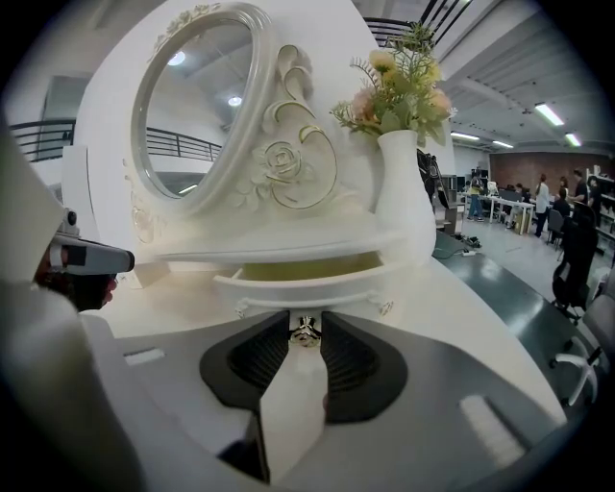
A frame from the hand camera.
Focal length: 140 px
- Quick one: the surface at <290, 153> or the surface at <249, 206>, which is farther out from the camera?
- the surface at <249, 206>
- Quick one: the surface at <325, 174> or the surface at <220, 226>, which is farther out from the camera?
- the surface at <220, 226>
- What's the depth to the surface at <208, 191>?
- 9.8 in
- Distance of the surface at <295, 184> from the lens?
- 9.0 in
